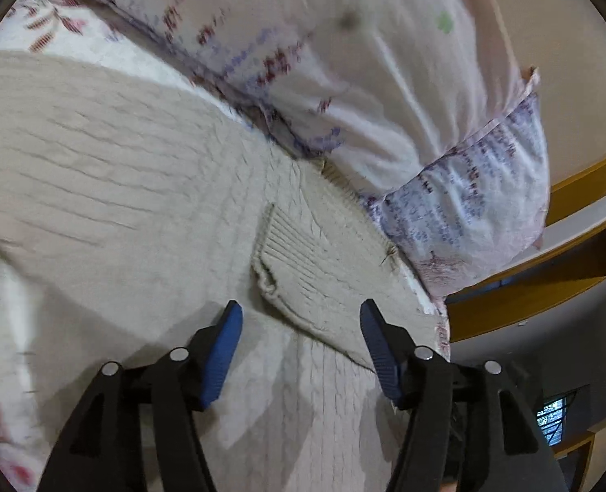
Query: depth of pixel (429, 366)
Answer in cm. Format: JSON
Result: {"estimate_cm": 6.8}
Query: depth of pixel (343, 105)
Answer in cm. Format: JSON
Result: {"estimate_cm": 19.8}
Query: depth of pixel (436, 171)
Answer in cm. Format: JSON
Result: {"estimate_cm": 33.1}
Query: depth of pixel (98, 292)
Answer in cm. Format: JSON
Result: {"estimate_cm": 7.5}
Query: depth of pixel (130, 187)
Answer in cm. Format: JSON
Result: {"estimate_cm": 10.1}
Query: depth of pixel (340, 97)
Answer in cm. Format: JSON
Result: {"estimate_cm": 19.0}
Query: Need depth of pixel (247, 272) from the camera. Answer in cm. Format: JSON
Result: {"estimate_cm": 14.8}
